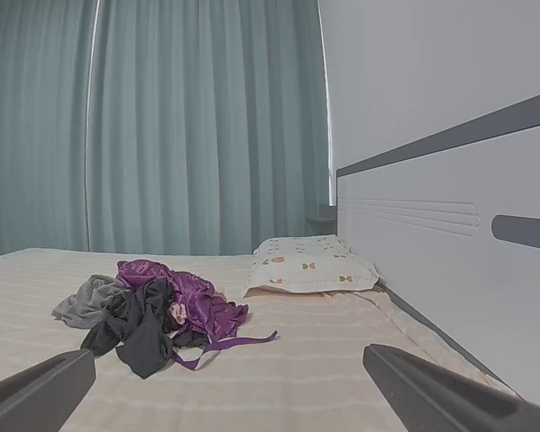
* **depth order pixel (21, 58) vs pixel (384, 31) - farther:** Pixel (21, 58).
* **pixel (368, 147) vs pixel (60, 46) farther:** Pixel (60, 46).
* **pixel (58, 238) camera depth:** 1.87 m.
